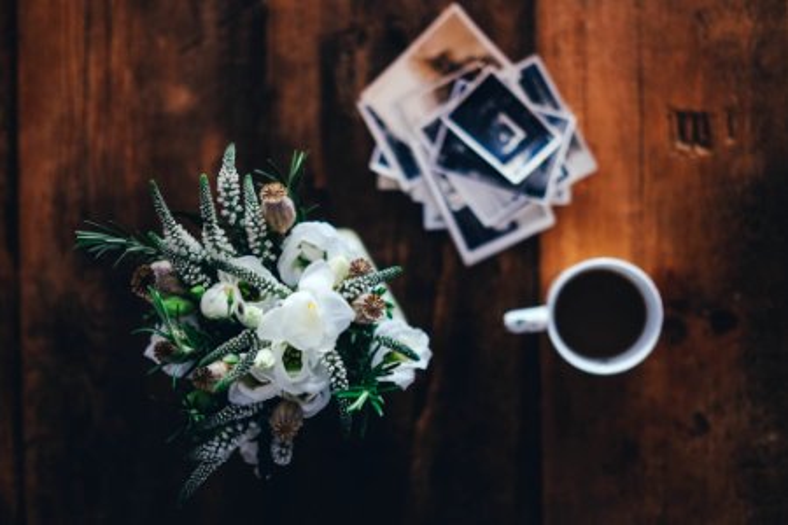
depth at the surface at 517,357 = 102 cm
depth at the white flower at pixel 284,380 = 79 cm
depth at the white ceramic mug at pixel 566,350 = 96 cm
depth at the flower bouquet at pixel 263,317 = 78 cm
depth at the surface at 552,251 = 102 cm
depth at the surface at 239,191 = 81 cm
